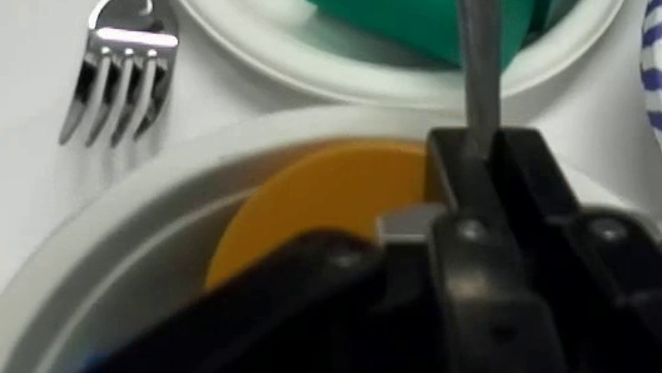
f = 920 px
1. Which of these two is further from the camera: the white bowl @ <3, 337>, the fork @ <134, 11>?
The fork
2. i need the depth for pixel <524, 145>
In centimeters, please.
16.0 centimetres
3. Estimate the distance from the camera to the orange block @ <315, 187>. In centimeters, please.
20.9 centimetres
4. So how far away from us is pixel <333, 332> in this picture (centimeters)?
11.7 centimetres
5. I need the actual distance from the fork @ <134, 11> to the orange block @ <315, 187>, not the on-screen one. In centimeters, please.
9.0 centimetres
